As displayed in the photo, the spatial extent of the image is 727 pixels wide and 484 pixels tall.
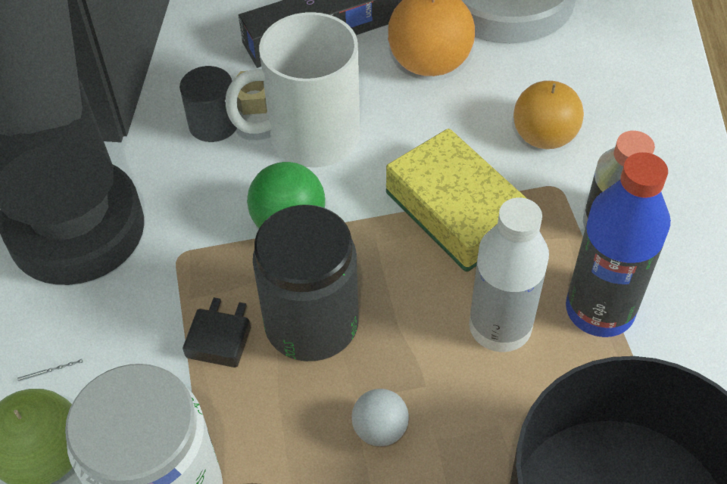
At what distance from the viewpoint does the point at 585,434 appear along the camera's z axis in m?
0.774

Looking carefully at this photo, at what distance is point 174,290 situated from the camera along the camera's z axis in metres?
0.861

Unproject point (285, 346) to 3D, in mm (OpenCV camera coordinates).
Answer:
(-62, 83, 804)

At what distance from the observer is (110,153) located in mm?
952

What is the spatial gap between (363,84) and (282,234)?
0.296m

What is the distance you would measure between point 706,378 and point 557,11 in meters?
0.450

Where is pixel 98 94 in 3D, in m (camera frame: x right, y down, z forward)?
(-0.236, -0.131, 0.909)

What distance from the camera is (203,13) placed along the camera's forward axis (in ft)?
3.485

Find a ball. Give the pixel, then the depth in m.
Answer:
(282, 190), 0.841 m

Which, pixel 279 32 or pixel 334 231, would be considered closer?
pixel 334 231

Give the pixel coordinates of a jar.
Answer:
[139, 430]

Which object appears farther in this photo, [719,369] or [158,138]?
[158,138]

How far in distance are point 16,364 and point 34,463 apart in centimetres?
13.0

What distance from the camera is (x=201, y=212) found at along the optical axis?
2.986ft

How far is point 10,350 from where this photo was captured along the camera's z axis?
830 mm

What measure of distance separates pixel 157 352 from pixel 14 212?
15.7 centimetres

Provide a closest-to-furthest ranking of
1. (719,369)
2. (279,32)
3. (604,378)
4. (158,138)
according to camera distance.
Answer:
(604,378) → (719,369) → (279,32) → (158,138)

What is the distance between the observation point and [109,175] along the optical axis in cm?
79.1

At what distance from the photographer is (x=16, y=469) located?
716 millimetres
